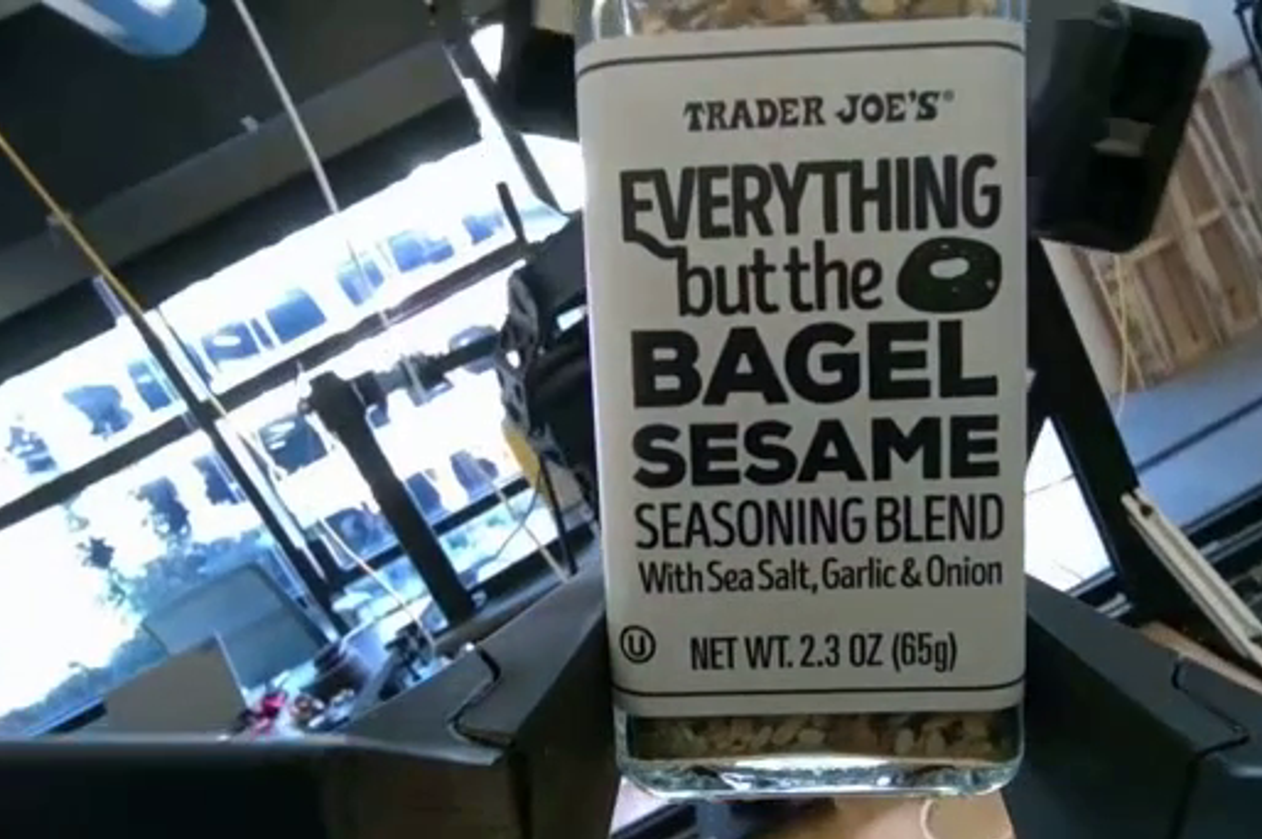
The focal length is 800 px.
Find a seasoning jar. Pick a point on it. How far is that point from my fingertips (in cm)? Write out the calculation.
Where the fingertips would meet: pixel (798, 588), depth ≈ 11.0 cm
Seasoning jar: pixel (806, 180), depth ≈ 7.5 cm
Forward = object depth - fingertip depth = 7.5 - 11.0 = -3.5 cm
Right of the fingertips ≈ -0.2 cm
Down from the fingertips ≈ -4.4 cm
Total distance = √(forward² + right² + down²) = √((-3.5)² + (-0.2)² + (-4.4)²) = 5.6 cm
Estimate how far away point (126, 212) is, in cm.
284.3
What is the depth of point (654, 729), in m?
0.083
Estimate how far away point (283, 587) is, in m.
3.168
